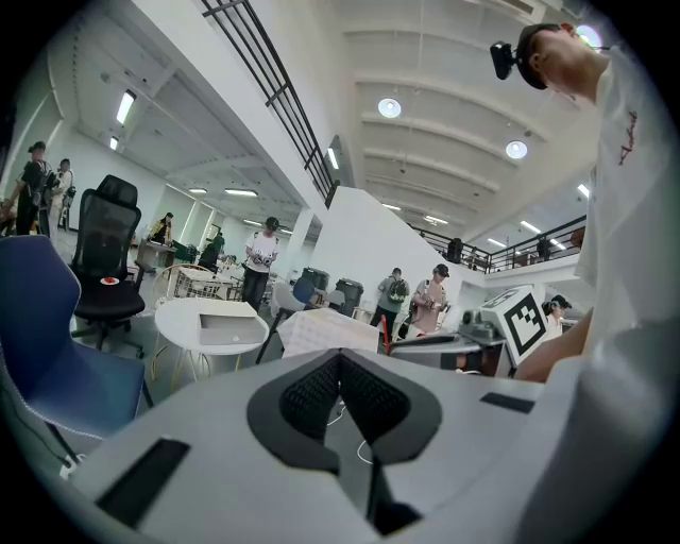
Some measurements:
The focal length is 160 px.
> More than 120 centimeters between the camera and the box near (228, 337)?
no
> So which is further, the surface at (295, 131) or the surface at (376, 216)? Tell me briefly.
My answer is the surface at (376, 216).
> Which object, the surface at (230, 146) or the surface at (487, 273), has more distance to the camera? Tell me briefly.
The surface at (487, 273) is deeper.
> Please report the distance between the lens and the surface at (401, 157). [centimeters] Tell me briefly.
It's roughly 498 centimeters from the lens.
